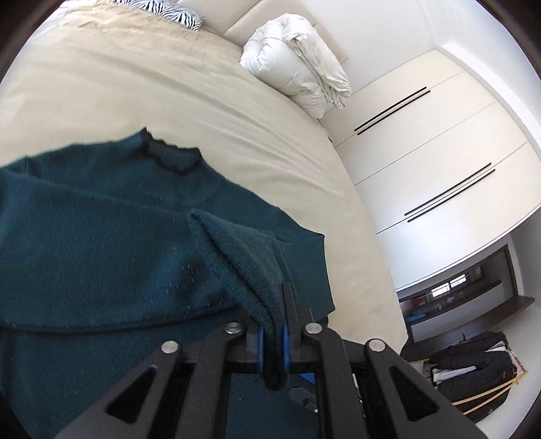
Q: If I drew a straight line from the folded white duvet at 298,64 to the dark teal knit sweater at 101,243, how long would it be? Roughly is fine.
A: Around 44 in
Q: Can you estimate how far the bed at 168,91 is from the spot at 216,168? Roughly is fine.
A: Around 9 in
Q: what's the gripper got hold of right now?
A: part of the dark teal top
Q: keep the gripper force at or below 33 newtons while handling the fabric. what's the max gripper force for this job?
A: 33 newtons
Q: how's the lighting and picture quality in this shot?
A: it's evenly lit and mostly clear, with a wide-angle look that tilts and bends the edges.
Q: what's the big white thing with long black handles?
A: a wardrobe or set of cabinets
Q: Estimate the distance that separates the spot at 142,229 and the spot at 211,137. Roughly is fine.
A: Around 10 in
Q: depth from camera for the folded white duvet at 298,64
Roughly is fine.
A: Around 31 in
